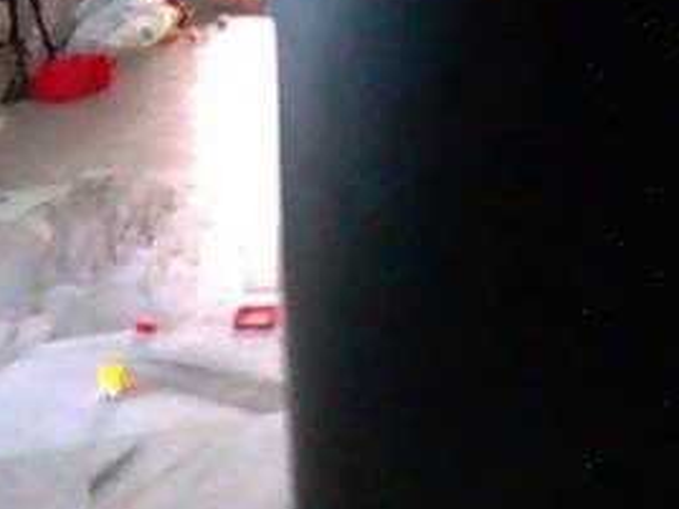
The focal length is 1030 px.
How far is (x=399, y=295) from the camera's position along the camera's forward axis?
0.165ft

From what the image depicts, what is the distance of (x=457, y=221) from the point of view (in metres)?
0.049

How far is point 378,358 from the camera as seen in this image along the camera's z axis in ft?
0.168

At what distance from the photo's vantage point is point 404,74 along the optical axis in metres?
0.048

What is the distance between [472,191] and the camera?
4.9 centimetres

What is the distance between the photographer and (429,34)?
48mm

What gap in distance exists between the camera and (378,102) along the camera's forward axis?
4.9 cm

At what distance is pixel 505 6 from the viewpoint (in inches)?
1.86

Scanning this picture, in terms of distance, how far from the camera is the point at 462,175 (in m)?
0.049
